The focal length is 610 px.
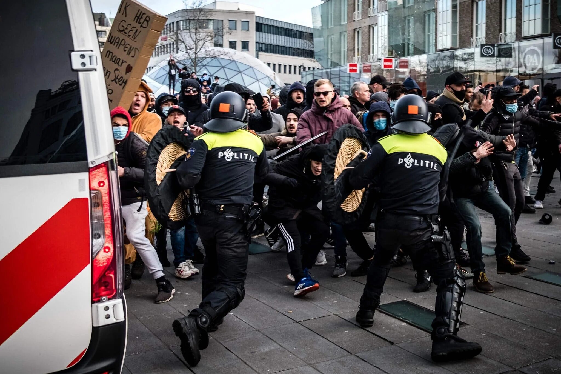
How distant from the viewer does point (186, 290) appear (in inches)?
252

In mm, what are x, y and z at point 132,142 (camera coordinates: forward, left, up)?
(6129, 1477, 449)

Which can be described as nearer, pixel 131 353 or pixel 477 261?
pixel 131 353

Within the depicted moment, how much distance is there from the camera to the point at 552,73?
21.8 metres

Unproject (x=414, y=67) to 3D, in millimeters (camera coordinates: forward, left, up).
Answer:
(30000, -6575, 5858)

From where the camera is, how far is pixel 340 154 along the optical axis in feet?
17.9

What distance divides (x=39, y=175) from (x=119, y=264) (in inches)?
22.1

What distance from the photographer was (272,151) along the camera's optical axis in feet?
27.5

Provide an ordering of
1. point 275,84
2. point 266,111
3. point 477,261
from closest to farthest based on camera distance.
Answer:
point 477,261
point 266,111
point 275,84

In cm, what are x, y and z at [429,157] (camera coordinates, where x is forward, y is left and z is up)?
(479, -117, 23)

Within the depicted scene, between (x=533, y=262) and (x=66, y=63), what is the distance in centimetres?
621

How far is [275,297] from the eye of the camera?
6.14m

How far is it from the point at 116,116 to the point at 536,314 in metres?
4.31

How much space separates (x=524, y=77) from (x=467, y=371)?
20.8 metres

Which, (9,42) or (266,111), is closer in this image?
(9,42)

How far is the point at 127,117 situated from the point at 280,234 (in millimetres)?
1982

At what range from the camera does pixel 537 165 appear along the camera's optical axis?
52.6 ft

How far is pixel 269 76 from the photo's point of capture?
58156 mm

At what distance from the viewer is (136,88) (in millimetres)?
5352

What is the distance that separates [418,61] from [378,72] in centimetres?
477

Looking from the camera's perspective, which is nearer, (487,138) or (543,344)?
(543,344)

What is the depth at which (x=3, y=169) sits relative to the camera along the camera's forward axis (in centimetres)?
256

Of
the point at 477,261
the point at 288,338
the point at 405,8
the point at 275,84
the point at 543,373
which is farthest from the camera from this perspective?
the point at 275,84
